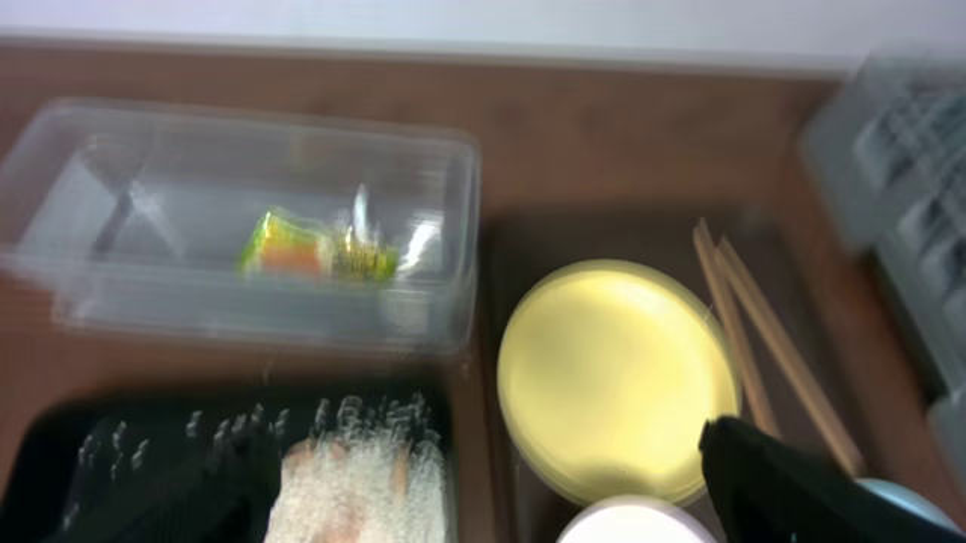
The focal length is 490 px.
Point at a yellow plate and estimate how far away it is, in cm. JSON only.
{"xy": [615, 374], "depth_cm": 39.3}
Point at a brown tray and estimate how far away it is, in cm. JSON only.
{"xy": [538, 240], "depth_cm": 44.9}
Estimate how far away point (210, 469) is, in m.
0.075
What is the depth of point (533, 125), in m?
0.524
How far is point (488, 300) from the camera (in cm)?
41.4
